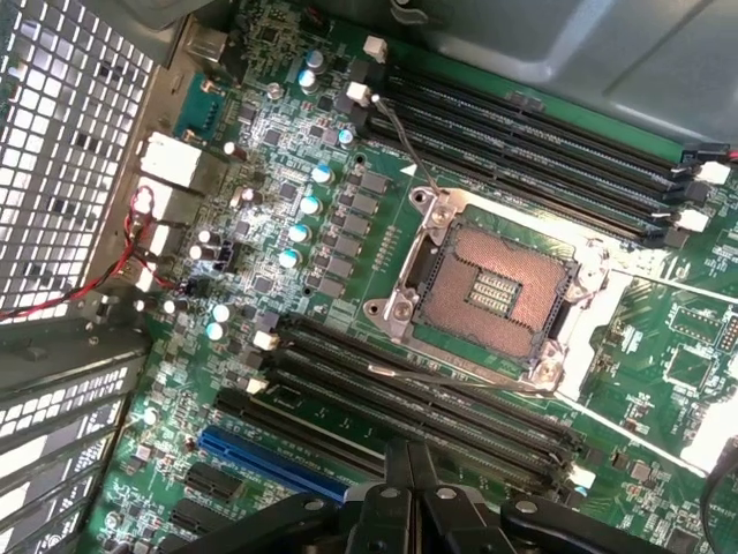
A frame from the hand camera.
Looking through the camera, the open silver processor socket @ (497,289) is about 8.1 inches away.
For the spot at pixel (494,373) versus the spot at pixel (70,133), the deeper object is the spot at pixel (494,373).
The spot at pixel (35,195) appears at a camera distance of 6.0 inches.
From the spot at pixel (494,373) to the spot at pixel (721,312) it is 4.0 inches.
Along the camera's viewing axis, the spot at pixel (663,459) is 7.9 inches out.
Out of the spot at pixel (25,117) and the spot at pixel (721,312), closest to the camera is the spot at pixel (25,117).
